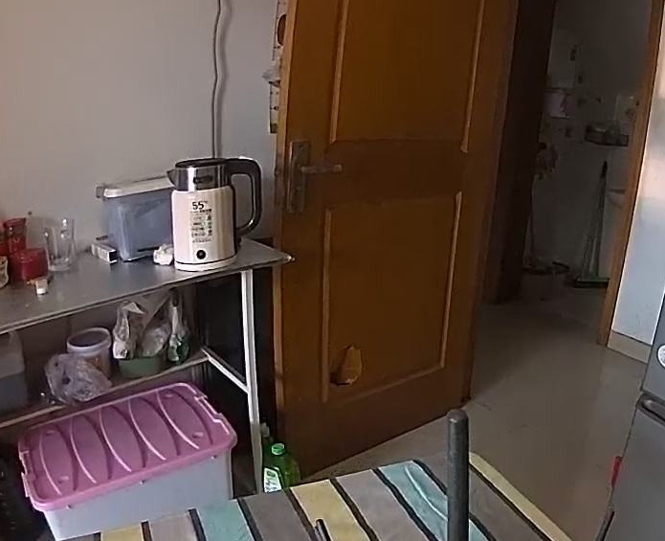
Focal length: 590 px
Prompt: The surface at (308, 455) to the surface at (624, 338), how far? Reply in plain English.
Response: Best guess: 1.90 metres.

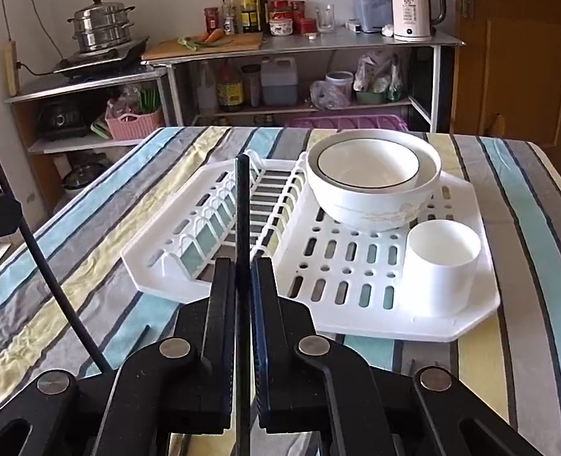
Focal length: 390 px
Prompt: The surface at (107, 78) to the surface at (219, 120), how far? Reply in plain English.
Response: Best guess: 0.59 metres.

